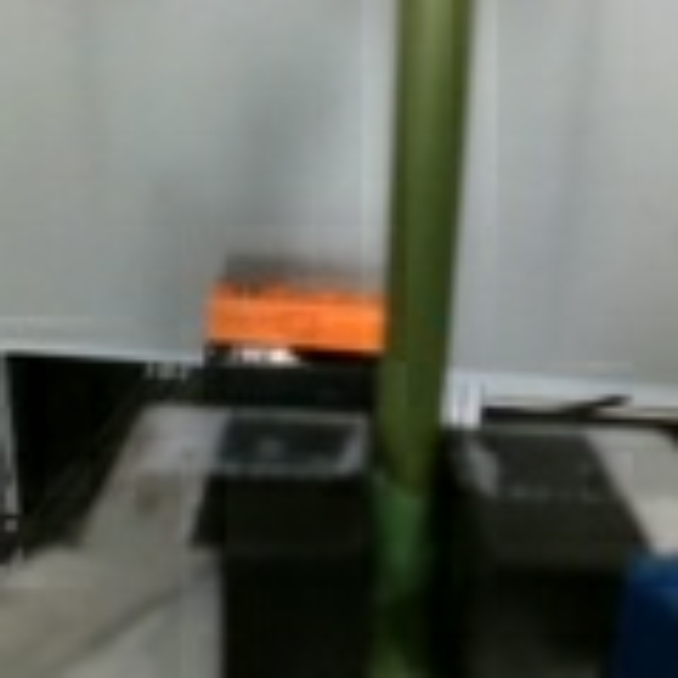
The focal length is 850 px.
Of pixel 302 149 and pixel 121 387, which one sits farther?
pixel 121 387

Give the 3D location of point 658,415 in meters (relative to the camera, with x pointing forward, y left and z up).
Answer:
(1.147, -0.389, -0.066)

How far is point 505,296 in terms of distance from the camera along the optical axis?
266 millimetres

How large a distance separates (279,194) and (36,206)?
0.08 meters

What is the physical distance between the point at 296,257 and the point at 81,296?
71 mm

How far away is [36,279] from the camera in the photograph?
0.904 feet

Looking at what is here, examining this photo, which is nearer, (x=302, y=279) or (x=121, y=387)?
(x=302, y=279)

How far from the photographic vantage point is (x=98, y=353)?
28.2 cm

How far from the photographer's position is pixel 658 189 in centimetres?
25.1

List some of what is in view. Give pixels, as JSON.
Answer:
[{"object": "green stem", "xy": [420, 324]}]

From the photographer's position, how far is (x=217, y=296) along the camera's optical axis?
25.6 cm

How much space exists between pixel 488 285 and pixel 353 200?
49mm

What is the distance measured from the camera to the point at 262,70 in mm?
248

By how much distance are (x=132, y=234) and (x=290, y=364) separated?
0.06m

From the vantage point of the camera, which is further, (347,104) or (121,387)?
(121,387)

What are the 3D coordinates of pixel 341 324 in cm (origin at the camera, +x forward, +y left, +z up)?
(25.7, 0.7, 1.2)

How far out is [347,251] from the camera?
26.4 centimetres

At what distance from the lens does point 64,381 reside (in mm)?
1209
